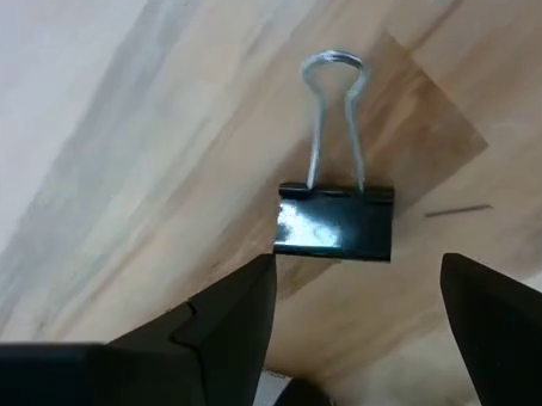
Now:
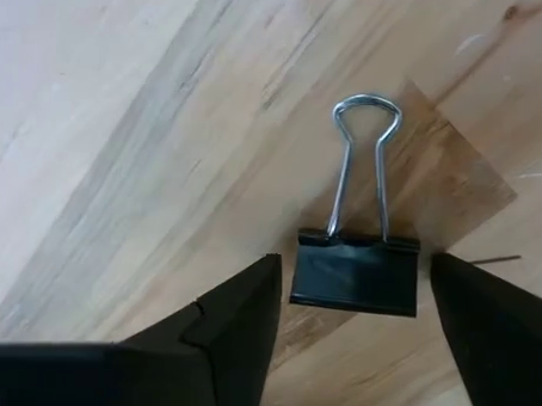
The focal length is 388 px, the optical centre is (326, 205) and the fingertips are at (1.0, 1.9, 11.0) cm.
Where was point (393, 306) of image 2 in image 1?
[371, 253]
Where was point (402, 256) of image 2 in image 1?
[378, 206]
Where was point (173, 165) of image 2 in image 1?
[160, 115]
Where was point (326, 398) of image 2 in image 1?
[310, 344]
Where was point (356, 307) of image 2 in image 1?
[336, 255]
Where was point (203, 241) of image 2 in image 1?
[192, 190]
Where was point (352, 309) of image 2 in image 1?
[333, 257]
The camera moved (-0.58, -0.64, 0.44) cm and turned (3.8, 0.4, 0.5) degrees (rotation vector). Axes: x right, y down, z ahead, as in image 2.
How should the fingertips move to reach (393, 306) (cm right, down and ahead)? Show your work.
In image 1: (371, 253)
Lens distortion: small
Without the rotation = (371, 253) rotated by (-3.8, -0.4, -0.5) degrees = (369, 279)
Parallax in y = 279 - 306 = -27 px
Pixels from centre = 279 - 205 = 74 px
Depth = (focal length * move down - pixels from centre * move ahead) / parallax = (388 * (-0.64) - 74 * 0.44) / (-27) = (-248.32 - 32.56) / (-27) = -280.88 / (-27) = 10.4 cm
Right of the camera = (x - centre x) * depth / focal length = (393 - 326) * 10.4 / 388 = 1.8 cm
Down from the camera = (y - centre y) * depth / focal length = (306 - 205) * 10.4 / 388 = 2.7 cm
From the fingertips = (right, down, depth) - fingertips = (1.8, 2.7, 10.4) - (1.0, 1.9, 11.0) = (0.8, 0.8, -0.6) cm
Would closing now pinch that exact spot? yes
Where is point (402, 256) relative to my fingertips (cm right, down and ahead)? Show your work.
In image 1: (378, 206)
Lens distortion: small
Without the rotation = (378, 206) rotated by (-3.8, -0.4, -0.5) degrees = (375, 231)
Parallax in x = 375 - 402 = -27 px
Pixels from centre = 375 - 326 = 49 px
Depth = (focal length * move right - pixels from centre * move ahead) / parallax = (388 * (-0.58) - 49 * 0.44) / (-27) = (-225.04 - 21.56) / (-27) = -246.6 / (-27) = 9.1 cm
Right of the camera = (x - centre x) * depth / focal length = (402 - 326) * 9.1 / 388 = 1.8 cm
Down from the camera = (y - centre y) * depth / focal length = (256 - 205) * 9.1 / 388 = 1.2 cm
From the fingertips = (right, down, depth) - fingertips = (1.8, 1.2, 9.1) - (1.0, 1.9, 11.0) = (0.8, -0.7, -1.9) cm
Would closing now pinch that exact spot? maybe
